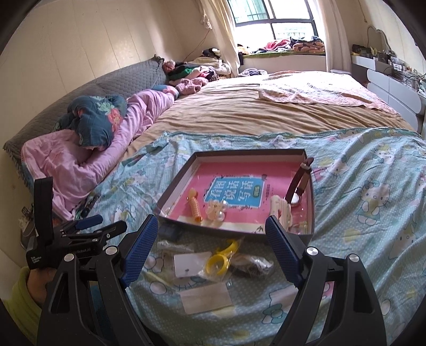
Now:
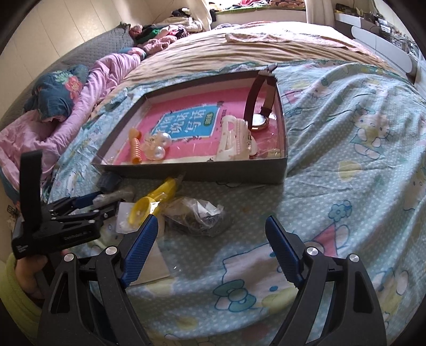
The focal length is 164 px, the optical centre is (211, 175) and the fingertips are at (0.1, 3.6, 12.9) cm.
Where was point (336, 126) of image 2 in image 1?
[347, 203]
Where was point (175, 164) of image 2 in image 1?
[236, 231]
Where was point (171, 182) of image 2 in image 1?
[235, 244]
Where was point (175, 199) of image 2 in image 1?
[238, 255]
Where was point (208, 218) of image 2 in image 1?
[266, 268]
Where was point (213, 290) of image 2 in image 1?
[263, 311]
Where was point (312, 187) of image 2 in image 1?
[325, 248]
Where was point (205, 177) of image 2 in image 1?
[256, 240]
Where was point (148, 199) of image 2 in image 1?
[222, 257]
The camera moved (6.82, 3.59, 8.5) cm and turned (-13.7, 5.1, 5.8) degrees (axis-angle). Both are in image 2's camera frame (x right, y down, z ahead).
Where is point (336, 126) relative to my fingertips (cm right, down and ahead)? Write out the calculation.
In image 1: (347, 203)
Lens distortion: too large to triangulate
Estimated depth ≈ 16.5 cm
Right of the camera ≈ 16.9 cm
Down from the camera ≈ -6.6 cm
Offset = (right, down, depth) − fingertips = (16.9, -6.6, 16.5) − (0.1, 3.6, 12.9) = (16.8, -10.2, 3.6) cm
Between the fingers? no
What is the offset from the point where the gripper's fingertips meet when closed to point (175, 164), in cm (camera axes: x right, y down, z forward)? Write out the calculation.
In image 1: (236, 231)
Lens distortion: too large to triangulate
Estimated depth ≈ 16.7 cm
Right of the camera = (x − centre x) × depth ÷ focal length = (175 − 211) × 16.7 ÷ 164 = -3.7 cm
Down from the camera = (y − centre y) × depth ÷ focal length = (164 − 175) × 16.7 ÷ 164 = -1.1 cm
Offset = (right, down, depth) − fingertips = (-3.7, -1.1, 16.7) − (0.1, 3.6, 12.9) = (-3.8, -4.7, 3.8) cm
Between the fingers? no
